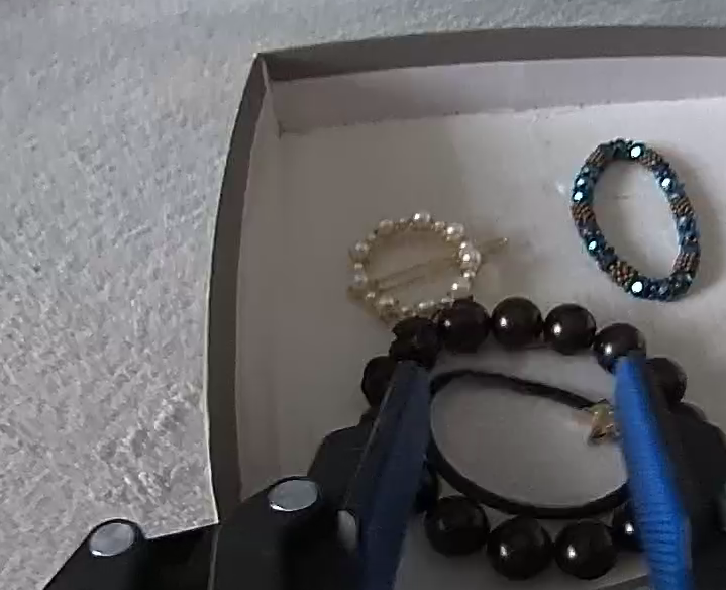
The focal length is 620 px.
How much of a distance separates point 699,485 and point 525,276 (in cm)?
11.9

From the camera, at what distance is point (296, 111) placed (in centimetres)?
23.2

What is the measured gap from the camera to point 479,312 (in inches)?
6.64

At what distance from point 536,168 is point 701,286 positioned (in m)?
0.074

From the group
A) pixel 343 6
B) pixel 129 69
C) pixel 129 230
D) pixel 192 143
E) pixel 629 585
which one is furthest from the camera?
pixel 343 6

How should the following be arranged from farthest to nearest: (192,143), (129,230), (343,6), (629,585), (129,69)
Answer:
(343,6) > (129,69) > (192,143) > (129,230) > (629,585)

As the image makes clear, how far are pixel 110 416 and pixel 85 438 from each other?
1.1 cm

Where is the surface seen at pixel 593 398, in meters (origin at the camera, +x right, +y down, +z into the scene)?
(0.061, 0.029, 0.158)

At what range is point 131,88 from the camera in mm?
269

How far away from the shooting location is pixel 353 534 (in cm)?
7.9

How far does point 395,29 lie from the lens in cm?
28.6

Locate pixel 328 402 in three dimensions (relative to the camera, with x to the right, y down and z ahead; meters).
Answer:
(-0.010, 0.029, 0.167)

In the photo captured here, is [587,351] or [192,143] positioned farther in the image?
[192,143]

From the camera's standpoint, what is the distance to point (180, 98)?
10.25 inches

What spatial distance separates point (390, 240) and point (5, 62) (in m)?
0.259

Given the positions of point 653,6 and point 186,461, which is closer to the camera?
point 186,461

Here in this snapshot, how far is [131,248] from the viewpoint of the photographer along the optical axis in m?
0.209

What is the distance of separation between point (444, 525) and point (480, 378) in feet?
0.155

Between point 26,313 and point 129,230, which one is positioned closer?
point 26,313

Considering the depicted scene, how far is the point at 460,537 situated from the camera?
0.431ft

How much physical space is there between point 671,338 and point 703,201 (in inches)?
2.59

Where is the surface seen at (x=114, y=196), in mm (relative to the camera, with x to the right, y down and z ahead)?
(-97, -34, 225)

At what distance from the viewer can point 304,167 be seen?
22.6 centimetres
